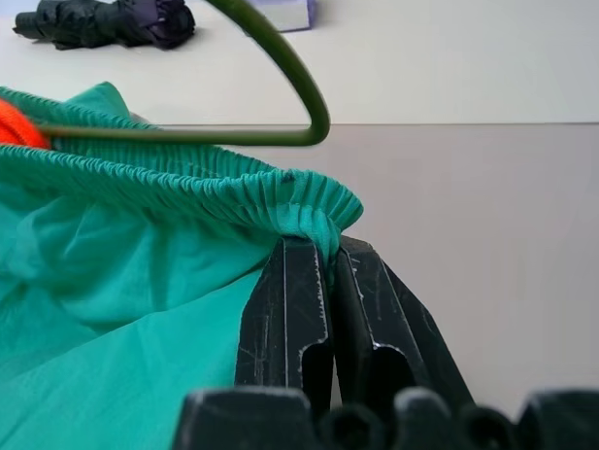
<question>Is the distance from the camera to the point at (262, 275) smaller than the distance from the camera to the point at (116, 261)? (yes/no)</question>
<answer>yes</answer>
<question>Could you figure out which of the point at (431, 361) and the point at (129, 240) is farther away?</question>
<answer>the point at (129, 240)</answer>
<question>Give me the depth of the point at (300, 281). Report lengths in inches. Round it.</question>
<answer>3 inches</answer>
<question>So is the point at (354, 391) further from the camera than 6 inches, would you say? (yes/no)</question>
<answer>no</answer>
